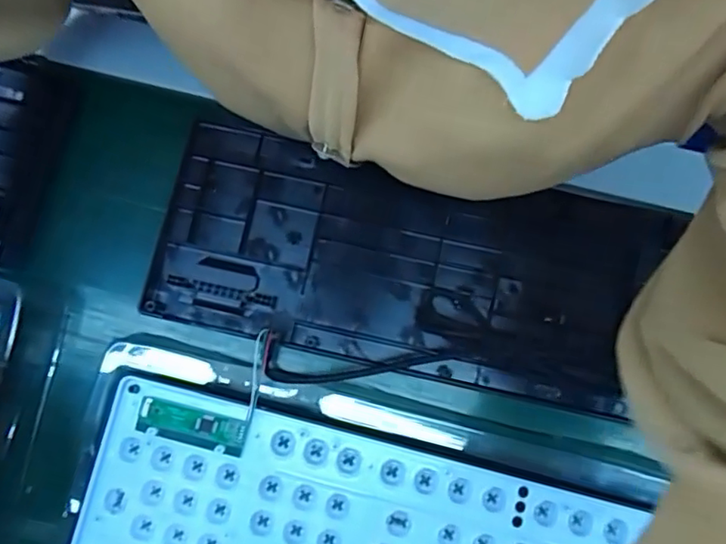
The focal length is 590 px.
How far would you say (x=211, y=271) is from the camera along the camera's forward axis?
1.206 feet

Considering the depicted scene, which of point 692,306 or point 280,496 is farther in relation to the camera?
point 280,496

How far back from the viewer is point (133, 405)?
333mm

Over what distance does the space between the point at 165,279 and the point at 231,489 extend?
134mm

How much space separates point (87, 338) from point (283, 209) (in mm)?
149

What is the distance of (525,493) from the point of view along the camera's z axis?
12.86 inches

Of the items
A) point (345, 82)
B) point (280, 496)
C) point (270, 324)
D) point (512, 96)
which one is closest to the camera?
point (512, 96)

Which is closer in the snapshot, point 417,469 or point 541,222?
point 417,469

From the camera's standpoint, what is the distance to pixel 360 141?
0.260m

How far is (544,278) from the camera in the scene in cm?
36.6

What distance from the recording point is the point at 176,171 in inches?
14.81

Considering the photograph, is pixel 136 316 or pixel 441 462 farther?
pixel 136 316

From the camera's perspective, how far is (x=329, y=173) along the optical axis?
0.383m

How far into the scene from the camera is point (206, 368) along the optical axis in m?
0.332

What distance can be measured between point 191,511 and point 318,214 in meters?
0.189

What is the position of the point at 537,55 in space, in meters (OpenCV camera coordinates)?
(0.051, -0.064, 0.176)

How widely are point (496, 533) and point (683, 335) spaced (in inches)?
6.88

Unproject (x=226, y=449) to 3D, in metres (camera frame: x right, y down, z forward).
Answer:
(-0.076, 0.098, 0.328)

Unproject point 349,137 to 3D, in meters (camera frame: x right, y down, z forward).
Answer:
(-0.006, -0.059, 0.258)

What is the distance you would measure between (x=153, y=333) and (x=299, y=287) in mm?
97

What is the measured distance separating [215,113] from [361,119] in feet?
0.555

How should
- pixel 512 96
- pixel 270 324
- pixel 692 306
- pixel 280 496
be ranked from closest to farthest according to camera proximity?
pixel 512 96 < pixel 692 306 < pixel 280 496 < pixel 270 324

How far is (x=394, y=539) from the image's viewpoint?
1.069 feet
